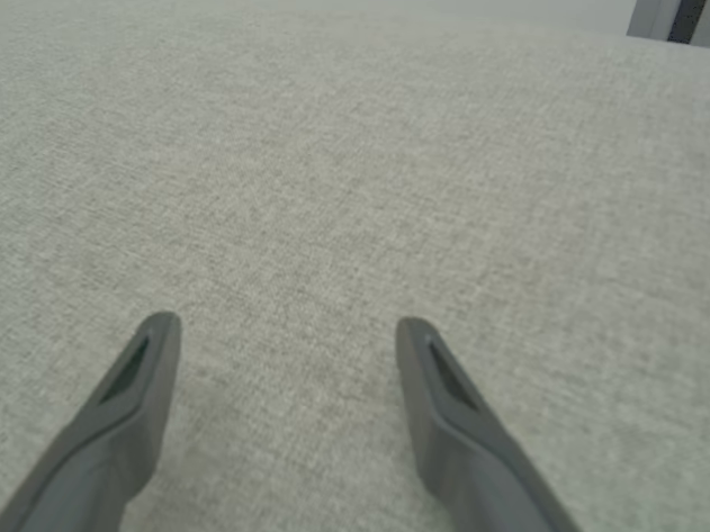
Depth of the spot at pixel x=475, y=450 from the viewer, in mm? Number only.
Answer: 79
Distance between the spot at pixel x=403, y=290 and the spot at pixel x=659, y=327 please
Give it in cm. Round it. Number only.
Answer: 5
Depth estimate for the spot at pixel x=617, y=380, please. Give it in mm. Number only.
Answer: 113
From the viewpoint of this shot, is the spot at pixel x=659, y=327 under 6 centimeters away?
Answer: No.
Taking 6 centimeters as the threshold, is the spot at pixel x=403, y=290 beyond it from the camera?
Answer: Yes.
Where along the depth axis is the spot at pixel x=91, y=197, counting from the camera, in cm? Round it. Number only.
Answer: 16
